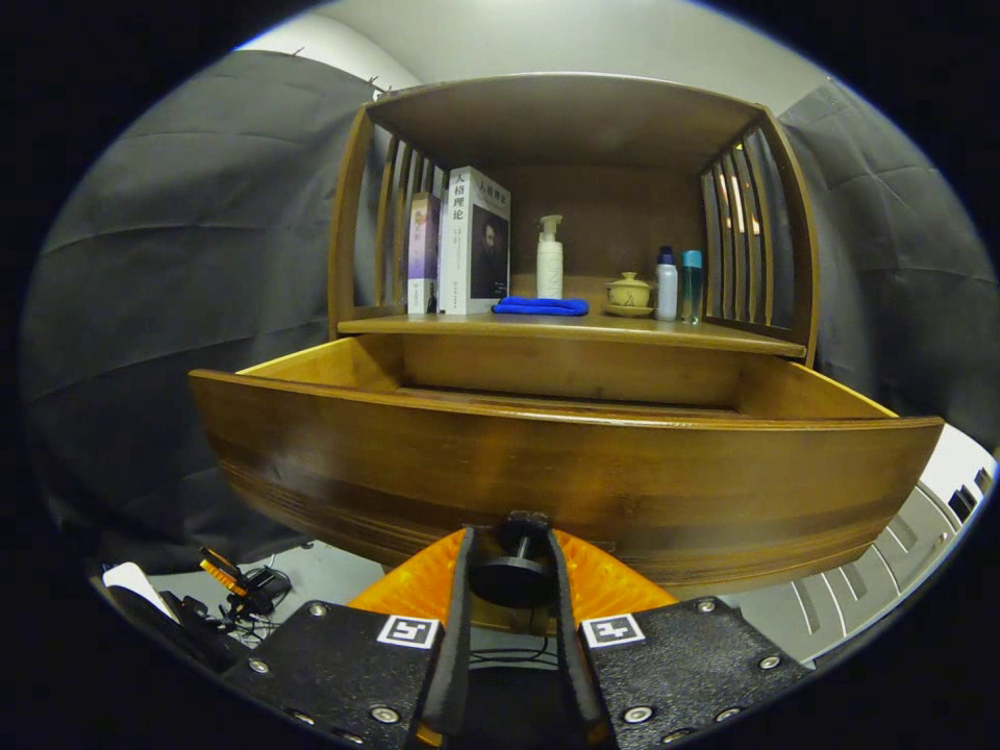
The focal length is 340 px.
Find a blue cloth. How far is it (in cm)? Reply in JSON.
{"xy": [520, 305], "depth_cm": 51.4}
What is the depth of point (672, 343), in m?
0.30
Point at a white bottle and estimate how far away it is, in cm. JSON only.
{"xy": [547, 248], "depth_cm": 52.0}
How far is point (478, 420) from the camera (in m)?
0.14
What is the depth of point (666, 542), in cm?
14.2
